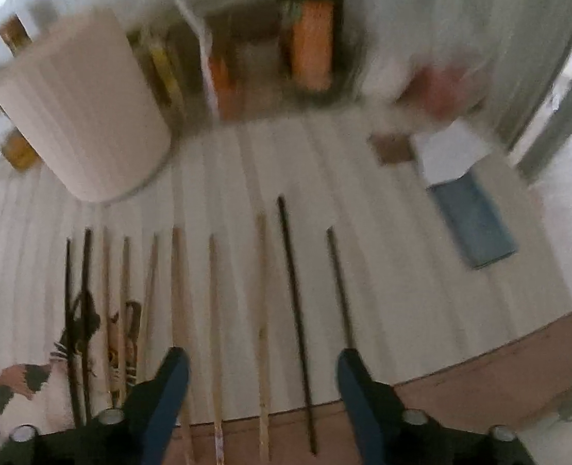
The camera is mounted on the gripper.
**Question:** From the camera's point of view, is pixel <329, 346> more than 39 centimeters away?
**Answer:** No.

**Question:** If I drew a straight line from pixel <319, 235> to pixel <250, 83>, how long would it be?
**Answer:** 18.6 centimeters.

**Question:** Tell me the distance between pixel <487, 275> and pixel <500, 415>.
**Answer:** 14.6 centimeters.

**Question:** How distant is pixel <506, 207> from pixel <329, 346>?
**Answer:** 27.2 centimeters.

